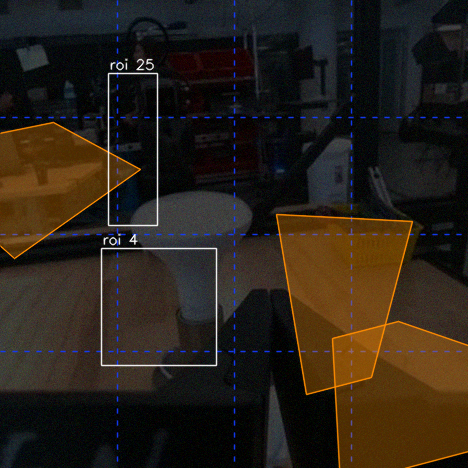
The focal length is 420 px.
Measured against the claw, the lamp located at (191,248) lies left.
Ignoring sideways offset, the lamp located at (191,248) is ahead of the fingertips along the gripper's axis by eighteen centimetres.
